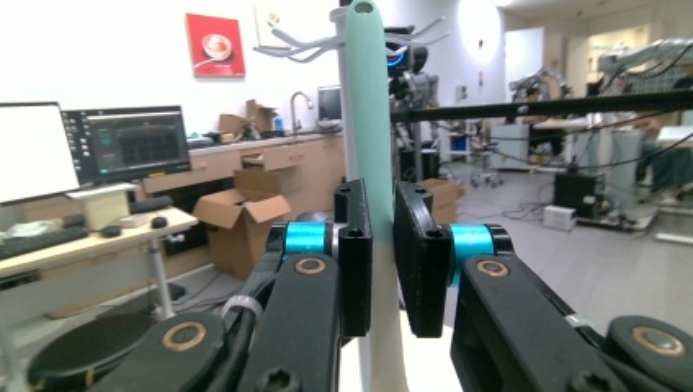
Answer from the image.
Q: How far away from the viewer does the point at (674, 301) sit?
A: About 1.69 meters.
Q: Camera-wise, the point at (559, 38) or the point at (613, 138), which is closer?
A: The point at (613, 138).
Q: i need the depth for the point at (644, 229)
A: About 2.55 meters.
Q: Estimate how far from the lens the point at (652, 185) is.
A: About 3.20 meters.
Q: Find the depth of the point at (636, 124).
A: About 2.95 meters.
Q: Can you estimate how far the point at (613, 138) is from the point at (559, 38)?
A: About 2.37 meters.
